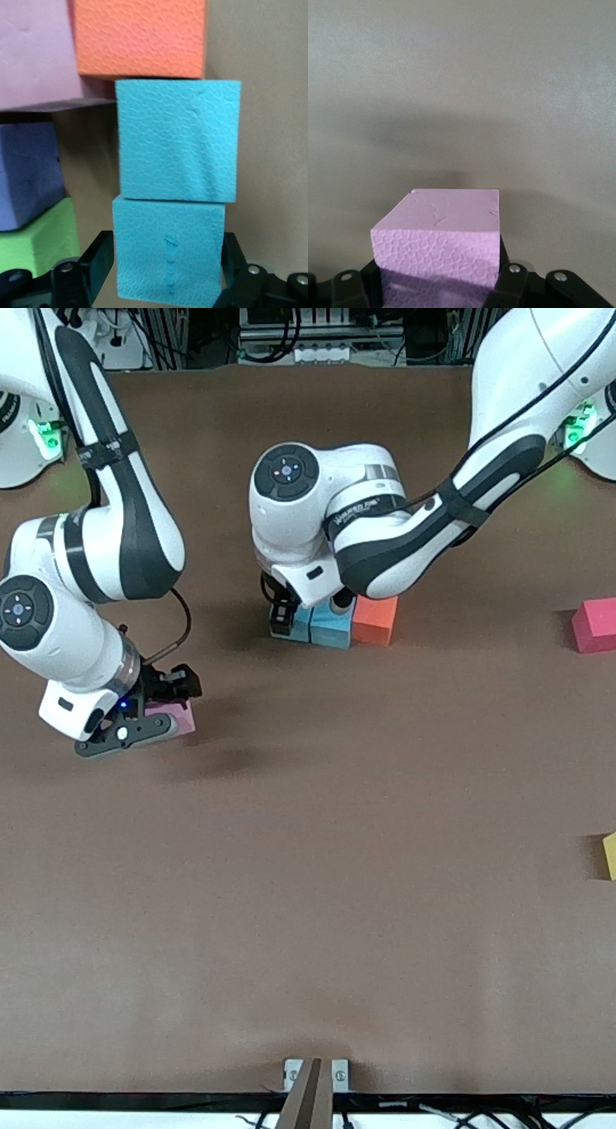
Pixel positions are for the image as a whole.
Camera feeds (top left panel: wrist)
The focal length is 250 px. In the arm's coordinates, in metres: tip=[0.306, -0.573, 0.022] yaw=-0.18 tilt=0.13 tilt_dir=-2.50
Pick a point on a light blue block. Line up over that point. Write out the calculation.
Light blue block: at (169, 256)
Going straight down, the gripper lands at: (167, 250)
Gap right in the image ≈ 0.005 m
Gap up in the image ≈ 0.013 m (measured in the arm's xy plane; from this camera angle, the point appears below the landing spot)
Image right, in the arm's axes = (cos(yaw), sin(yaw)) = (cos(-0.18), sin(-0.18)) = (0.984, -0.179)
Image up, in the arm's axes = (-sin(yaw), cos(yaw)) = (0.179, 0.984)
Move = gap right × image right + gap up × image up = 0.005 × (0.984, -0.179) + 0.013 × (0.179, 0.984) = (0.007, 0.012) m
New position = tip + move = (0.306, -0.573) + (0.007, 0.012) = (0.313, -0.561) m
Distance to move = √(0.007² + 0.012²) = 0.014 m
Already lined up (within 0.02 m)? 0.014 < 0.02, so yes
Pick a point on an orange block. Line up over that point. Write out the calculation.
Orange block: at (139, 36)
Going straight down, the gripper lands at: (167, 250)
Gap right in the image ≈ -0.004 m
Gap up in the image ≈ 0.124 m
Image right, in the arm's axes = (cos(yaw), sin(yaw)) = (cos(-0.18), sin(-0.18)) = (0.984, -0.179)
Image up, in the arm's axes = (-sin(yaw), cos(yaw)) = (0.179, 0.984)
Move = gap right × image right + gap up × image up = -0.004 × (0.984, -0.179) + 0.124 × (0.179, 0.984) = (0.018, 0.123) m
New position = tip + move = (0.306, -0.573) + (0.018, 0.123) = (0.324, -0.450) m
Distance to move = √(0.018² + 0.123²) = 0.124 m
Already lined up (within 0.02 m)? 0.124 ≥ 0.02, so no
